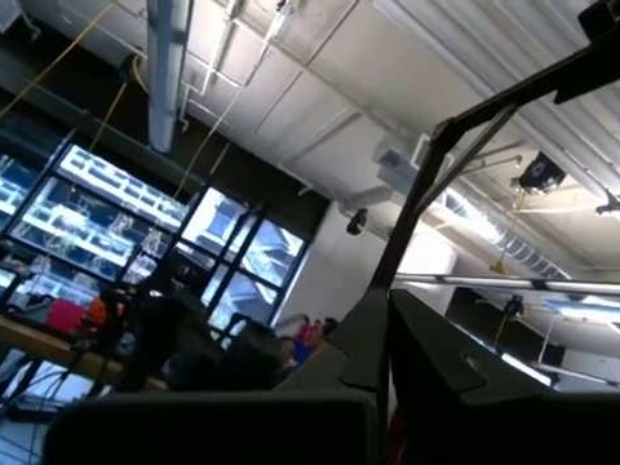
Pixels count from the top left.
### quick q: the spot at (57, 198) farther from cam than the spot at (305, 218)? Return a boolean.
false

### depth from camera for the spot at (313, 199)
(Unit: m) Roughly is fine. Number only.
4.8

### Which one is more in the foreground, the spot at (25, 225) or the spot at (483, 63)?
spot at (483, 63)

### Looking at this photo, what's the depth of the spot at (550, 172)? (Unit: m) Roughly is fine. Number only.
2.5

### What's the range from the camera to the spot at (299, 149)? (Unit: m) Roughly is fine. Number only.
4.1

